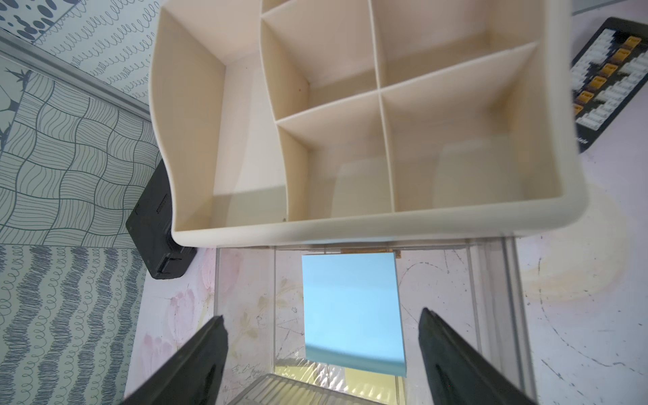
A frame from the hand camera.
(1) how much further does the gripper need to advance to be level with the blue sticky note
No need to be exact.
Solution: approximately 55 mm
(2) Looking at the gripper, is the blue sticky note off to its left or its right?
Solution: right
